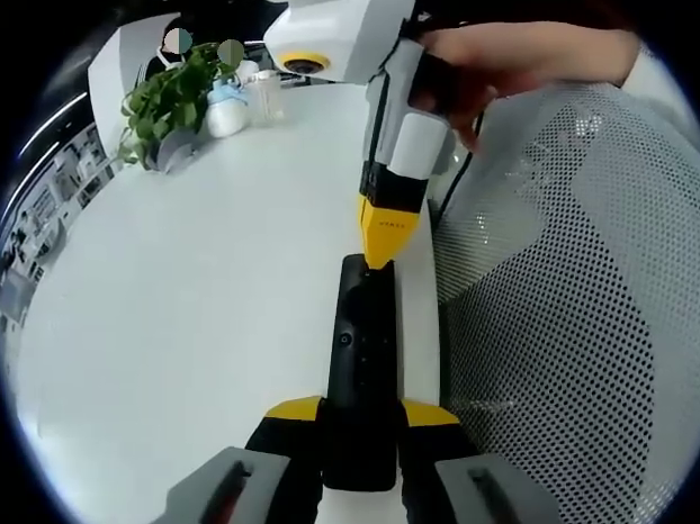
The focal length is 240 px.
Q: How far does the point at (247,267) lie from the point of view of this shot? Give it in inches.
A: 7.5
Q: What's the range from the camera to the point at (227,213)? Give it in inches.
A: 9.7
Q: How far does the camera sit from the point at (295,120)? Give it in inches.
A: 19.4
